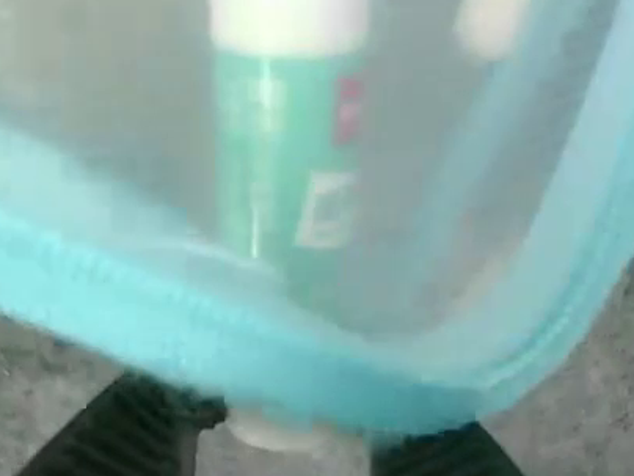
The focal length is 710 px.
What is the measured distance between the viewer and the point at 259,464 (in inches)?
8.95

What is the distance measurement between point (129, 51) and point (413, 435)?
10.5 centimetres

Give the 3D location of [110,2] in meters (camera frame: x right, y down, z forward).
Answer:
(-0.044, -0.050, 0.152)

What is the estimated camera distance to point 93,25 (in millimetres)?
154

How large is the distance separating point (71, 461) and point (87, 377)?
129 millimetres

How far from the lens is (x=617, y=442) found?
0.724 feet

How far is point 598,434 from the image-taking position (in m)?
0.219

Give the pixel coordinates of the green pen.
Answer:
[281,91]

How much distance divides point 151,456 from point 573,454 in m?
0.170

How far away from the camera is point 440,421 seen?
0.100m

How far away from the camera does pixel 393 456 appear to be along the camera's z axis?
98 mm

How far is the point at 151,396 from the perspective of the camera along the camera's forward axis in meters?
0.102

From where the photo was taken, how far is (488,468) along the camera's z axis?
94 mm

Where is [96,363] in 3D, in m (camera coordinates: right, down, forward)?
(-0.065, 0.037, 0.209)

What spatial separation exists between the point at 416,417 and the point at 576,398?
134 mm
